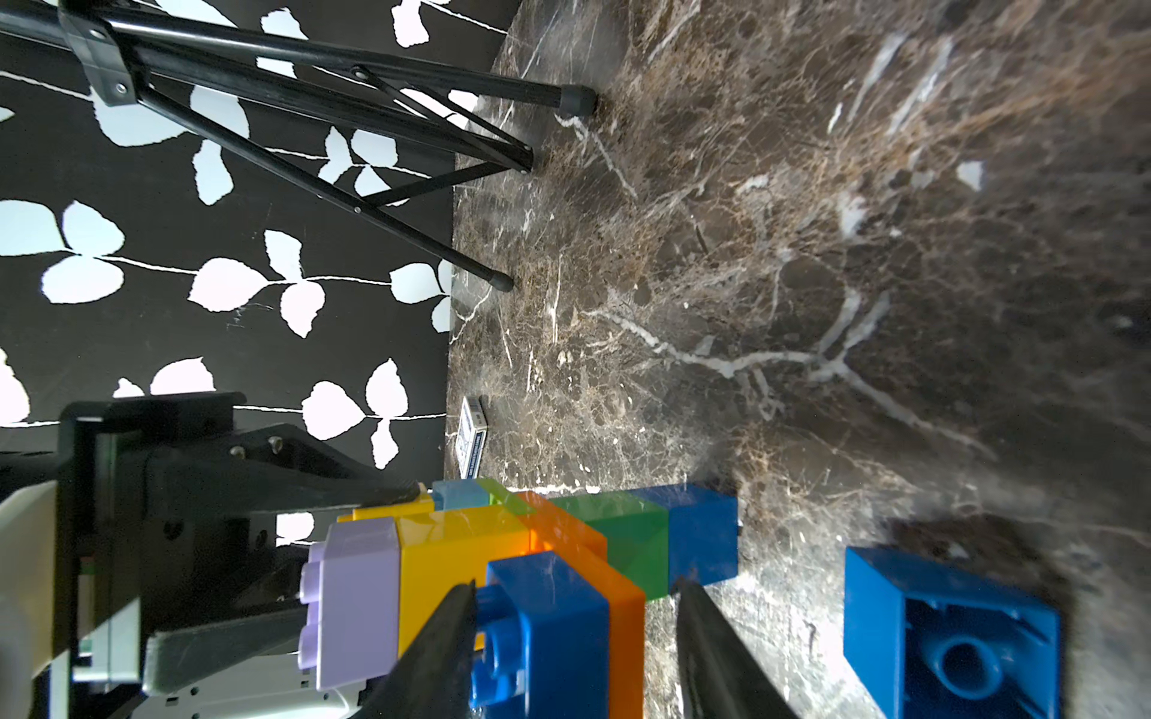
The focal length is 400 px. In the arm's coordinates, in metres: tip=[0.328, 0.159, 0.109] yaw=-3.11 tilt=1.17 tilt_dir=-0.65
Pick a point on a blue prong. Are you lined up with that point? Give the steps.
Blue prong: at (547, 622)
Spot straight below the gripper: (572, 599)
Offset right in the image ≈ 0.009 m, ignoring height (the point only appears left of the landing spot because of the viewpoint)
Offset up in the image ≈ 0.000 m
Image right, in the arm's axes = (cos(yaw), sin(yaw)) = (cos(-3.11), sin(-3.11)) = (-1.000, -0.032)
Image up, in the arm's axes = (-sin(yaw), cos(yaw)) = (0.032, -1.000)
Move = offset right × image right + offset up × image up = 0.009 × (-1.000, -0.032) + 0.000 × (0.032, -1.000) = (-0.009, 0.000) m
Goal = tip + move = (0.328, 0.159) + (-0.009, 0.000) = (0.319, 0.159) m
Length of the move = √((-0.009)² + 0.000²) = 0.009 m
Lined up (within 0.02 m)? 0.009 < 0.02, so yes
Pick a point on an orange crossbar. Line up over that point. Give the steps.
Orange crossbar: at (622, 622)
Spot straight below the gripper: (572, 599)
Offset right in the image ≈ 0.010 m
Offset up in the image ≈ -0.003 m
Image right, in the arm's axes = (cos(yaw), sin(yaw)) = (cos(-3.11), sin(-3.11)) = (-1.000, -0.032)
Image up, in the arm's axes = (-sin(yaw), cos(yaw)) = (0.032, -1.000)
Move = offset right × image right + offset up × image up = 0.010 × (-1.000, -0.032) + (-0.003) × (0.032, -1.000) = (-0.010, 0.003) m
Goal = tip + move = (0.328, 0.159) + (-0.010, 0.003) = (0.318, 0.162) m
Length of the move = √((-0.010)² + 0.003²) = 0.010 m
Already lined up (within 0.02 m)? 0.010 < 0.02, so yes
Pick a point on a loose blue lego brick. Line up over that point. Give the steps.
Loose blue lego brick: at (946, 642)
Spot straight below the gripper: (572, 599)
Offset right in the image ≈ 0.040 m
Offset up in the image ≈ -0.009 m
Image right, in the arm's axes = (cos(yaw), sin(yaw)) = (cos(-3.11), sin(-3.11)) = (-1.000, -0.032)
Image up, in the arm's axes = (-sin(yaw), cos(yaw)) = (0.032, -1.000)
Move = offset right × image right + offset up × image up = 0.040 × (-1.000, -0.032) + (-0.009) × (0.032, -1.000) = (-0.040, 0.008) m
Goal = tip + move = (0.328, 0.159) + (-0.040, 0.008) = (0.288, 0.167) m
Length of the move = √((-0.040)² + 0.008²) = 0.041 m
Already lined up (within 0.02 m)? 0.041 ≥ 0.02, so no
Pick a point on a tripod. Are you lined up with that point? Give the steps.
Tripod: at (498, 162)
Spot straight below the gripper: (572, 599)
Offset right in the image ≈ -0.248 m
Offset up in the image ≈ 0.275 m
Image right, in the arm's axes = (cos(yaw), sin(yaw)) = (cos(-3.11), sin(-3.11)) = (-1.000, -0.032)
Image up, in the arm's axes = (-sin(yaw), cos(yaw)) = (0.032, -1.000)
Move = offset right × image right + offset up × image up = -0.248 × (-1.000, -0.032) + 0.275 × (0.032, -1.000) = (0.257, -0.267) m
Goal = tip + move = (0.328, 0.159) + (0.257, -0.267) = (0.585, -0.108) m
Length of the move = √(0.257² + (-0.267)²) = 0.371 m
Lined up (within 0.02 m)? 0.371 ≥ 0.02, so no
